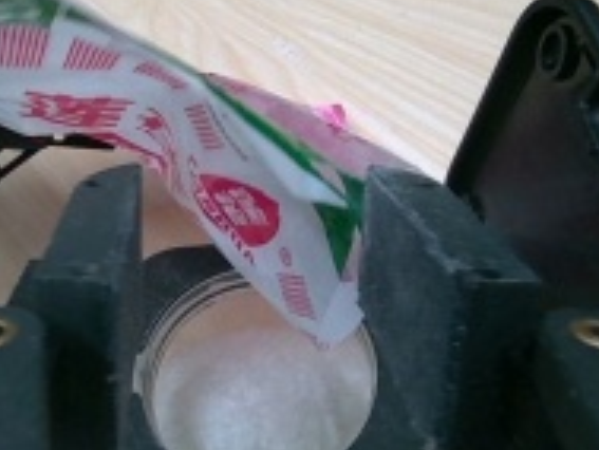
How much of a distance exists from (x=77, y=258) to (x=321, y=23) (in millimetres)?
318

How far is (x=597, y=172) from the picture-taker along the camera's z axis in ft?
0.377

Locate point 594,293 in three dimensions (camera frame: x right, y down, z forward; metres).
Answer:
(0.042, 0.010, 0.108)

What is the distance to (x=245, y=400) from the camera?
0.580 feet

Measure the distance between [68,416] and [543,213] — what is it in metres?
0.094

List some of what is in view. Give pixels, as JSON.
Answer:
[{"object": "clear jar", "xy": [255, 407]}, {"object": "bag", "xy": [156, 131]}]

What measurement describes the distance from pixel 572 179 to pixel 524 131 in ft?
0.068

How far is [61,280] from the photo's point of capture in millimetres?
70

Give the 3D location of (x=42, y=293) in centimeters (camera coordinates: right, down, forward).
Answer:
(-2.7, 0.7, 7.0)

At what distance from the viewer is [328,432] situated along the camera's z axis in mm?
168

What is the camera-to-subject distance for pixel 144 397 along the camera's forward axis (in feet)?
0.553

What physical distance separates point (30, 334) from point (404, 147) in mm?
264

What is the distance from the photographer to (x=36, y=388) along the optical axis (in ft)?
0.195

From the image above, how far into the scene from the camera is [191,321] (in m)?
0.188

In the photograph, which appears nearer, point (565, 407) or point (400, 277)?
point (565, 407)

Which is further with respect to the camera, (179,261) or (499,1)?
(499,1)

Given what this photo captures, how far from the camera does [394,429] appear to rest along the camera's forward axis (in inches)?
6.28

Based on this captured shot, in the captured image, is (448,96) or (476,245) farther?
(448,96)
